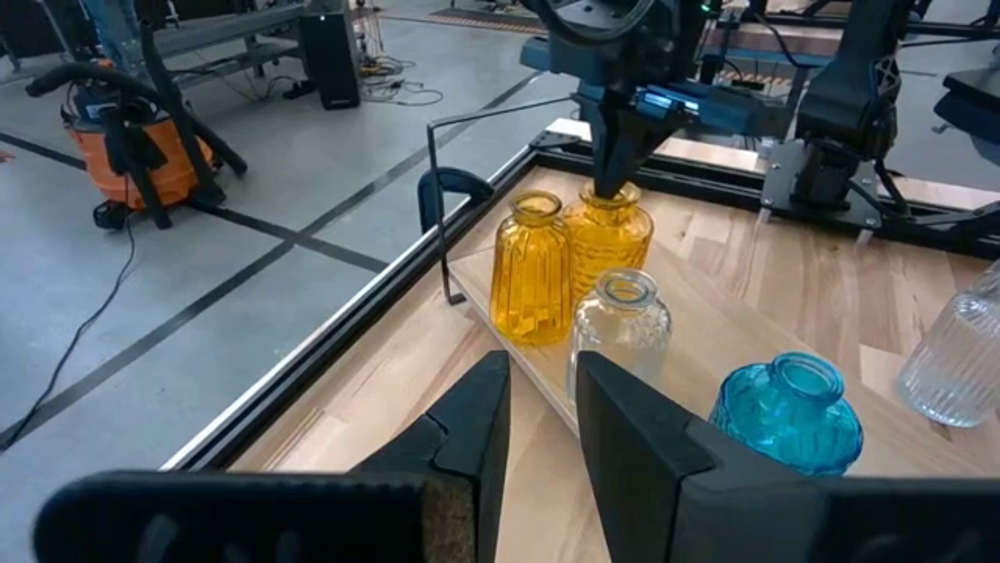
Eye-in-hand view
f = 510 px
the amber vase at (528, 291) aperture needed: 5 cm
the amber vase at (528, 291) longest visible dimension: 12 cm
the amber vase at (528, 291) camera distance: 37 cm
